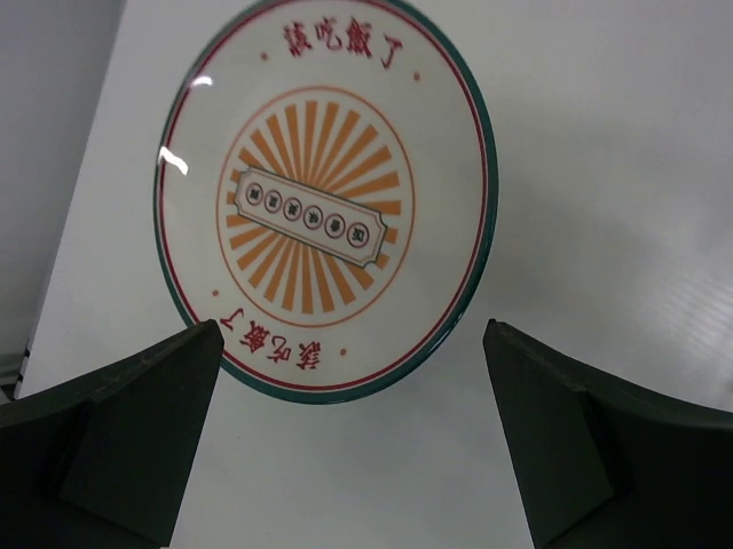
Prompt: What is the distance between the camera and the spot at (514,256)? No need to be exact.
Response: 0.19 m.

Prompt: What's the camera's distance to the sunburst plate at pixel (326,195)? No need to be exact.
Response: 0.23 m.

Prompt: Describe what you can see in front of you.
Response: A decorated round plate with an orange sunburst in its center rests on a pale, smooth surface. Your two dark gripper fingers reach in from the lower left and lower right, and a grey area is visible along the left edge.

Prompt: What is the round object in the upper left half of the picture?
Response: It is a round white plate with a green rim and red Chinese characters.

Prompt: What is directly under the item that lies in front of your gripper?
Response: A pale, smooth surface

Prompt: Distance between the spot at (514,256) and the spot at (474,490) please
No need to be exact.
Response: 0.11 m.

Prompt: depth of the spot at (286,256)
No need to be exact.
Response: 0.24 m.

